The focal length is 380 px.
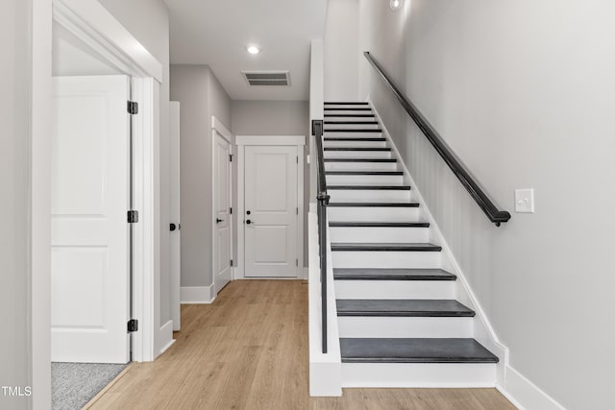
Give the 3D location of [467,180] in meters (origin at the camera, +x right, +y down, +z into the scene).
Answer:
(0.95, -0.14, 2.23)

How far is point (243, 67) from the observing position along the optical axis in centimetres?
422

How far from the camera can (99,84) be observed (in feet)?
8.40

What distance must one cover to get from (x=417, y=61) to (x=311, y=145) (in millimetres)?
1259

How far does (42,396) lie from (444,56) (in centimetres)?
315

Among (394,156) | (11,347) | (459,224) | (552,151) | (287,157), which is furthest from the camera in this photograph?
(287,157)

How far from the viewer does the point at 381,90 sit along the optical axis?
5051 mm

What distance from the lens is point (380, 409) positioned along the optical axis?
1859mm

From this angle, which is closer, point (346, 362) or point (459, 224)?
point (346, 362)

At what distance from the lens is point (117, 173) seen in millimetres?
2559

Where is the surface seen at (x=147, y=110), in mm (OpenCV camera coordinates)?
(-1117, -658, 2627)

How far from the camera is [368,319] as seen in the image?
7.73 feet

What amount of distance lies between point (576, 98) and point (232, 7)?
2.48m

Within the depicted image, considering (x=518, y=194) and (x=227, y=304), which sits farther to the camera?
(x=227, y=304)

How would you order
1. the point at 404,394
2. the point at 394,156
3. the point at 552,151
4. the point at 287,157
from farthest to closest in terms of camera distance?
the point at 287,157, the point at 394,156, the point at 404,394, the point at 552,151

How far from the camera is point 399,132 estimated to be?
4.07 meters

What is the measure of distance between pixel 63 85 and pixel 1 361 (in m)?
1.93

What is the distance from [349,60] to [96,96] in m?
5.58

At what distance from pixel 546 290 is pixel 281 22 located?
9.15ft

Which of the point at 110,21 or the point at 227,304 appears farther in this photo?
the point at 227,304

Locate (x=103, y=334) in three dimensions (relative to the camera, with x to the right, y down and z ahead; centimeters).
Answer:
(-138, 88, 254)

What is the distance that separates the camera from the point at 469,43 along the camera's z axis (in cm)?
244

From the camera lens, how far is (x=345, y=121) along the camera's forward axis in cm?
516
